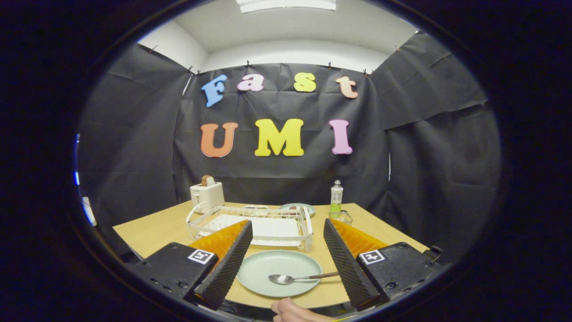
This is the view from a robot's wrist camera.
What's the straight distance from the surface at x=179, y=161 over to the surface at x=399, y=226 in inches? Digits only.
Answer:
71.8
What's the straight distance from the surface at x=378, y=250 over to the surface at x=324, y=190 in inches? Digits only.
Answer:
38.2
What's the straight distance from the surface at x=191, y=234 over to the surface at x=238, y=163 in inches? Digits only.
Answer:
27.4
